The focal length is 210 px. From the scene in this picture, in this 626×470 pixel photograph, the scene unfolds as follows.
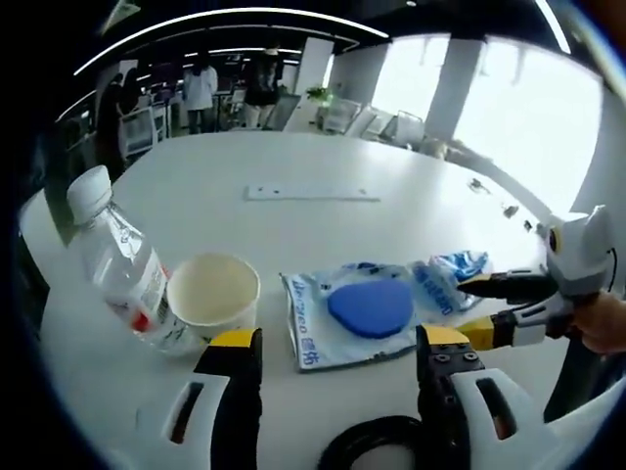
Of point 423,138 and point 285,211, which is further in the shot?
point 423,138

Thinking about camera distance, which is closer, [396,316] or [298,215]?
[396,316]

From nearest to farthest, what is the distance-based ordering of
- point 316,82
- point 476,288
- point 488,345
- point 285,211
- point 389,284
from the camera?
1. point 488,345
2. point 476,288
3. point 389,284
4. point 285,211
5. point 316,82

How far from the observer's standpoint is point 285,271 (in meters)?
0.258

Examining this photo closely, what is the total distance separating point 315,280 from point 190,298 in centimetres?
13.9

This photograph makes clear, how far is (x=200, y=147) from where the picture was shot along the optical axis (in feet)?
1.825

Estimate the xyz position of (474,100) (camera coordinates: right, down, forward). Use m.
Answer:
(1.796, -1.776, 1.691)

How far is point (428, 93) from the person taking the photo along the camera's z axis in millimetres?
2384

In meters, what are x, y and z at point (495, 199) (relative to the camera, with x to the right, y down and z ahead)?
(0.892, -0.230, 0.863)

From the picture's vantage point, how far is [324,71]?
12.978 ft

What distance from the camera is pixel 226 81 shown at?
2120 millimetres

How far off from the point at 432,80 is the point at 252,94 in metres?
2.635

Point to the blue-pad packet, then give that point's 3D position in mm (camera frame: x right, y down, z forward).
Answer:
[370,311], at (43, 80, 223)

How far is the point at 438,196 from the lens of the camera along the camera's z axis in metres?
0.594

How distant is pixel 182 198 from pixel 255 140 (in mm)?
449

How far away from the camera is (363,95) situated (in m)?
3.649

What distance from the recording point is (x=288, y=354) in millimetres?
178

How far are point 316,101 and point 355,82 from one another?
1871 mm
